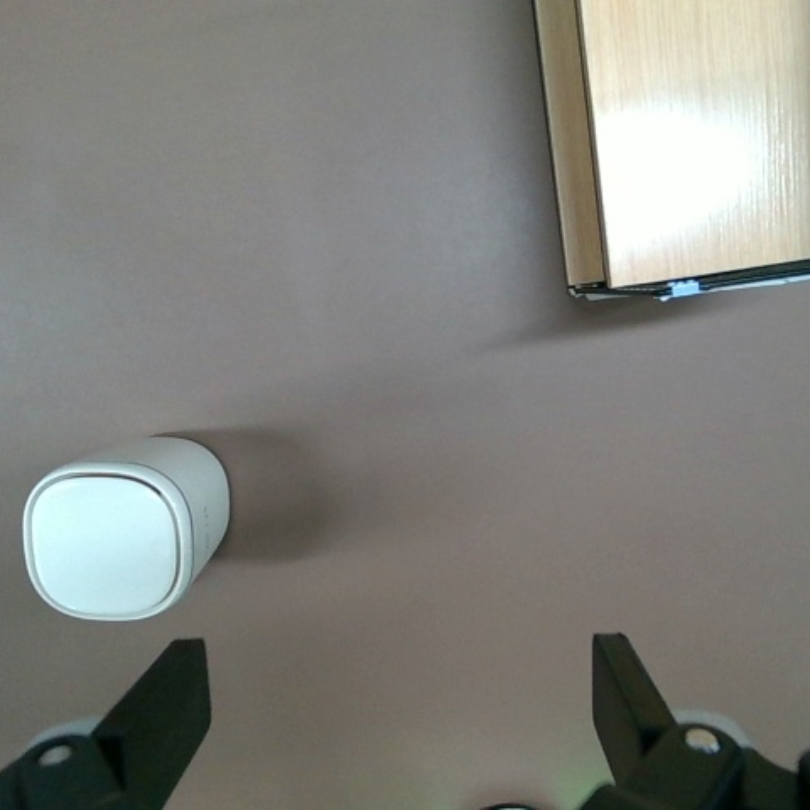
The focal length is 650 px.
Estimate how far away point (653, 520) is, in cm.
65.7
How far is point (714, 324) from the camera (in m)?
0.625
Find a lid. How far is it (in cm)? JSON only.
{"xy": [105, 544], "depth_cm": 50.9}
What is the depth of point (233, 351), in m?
0.622
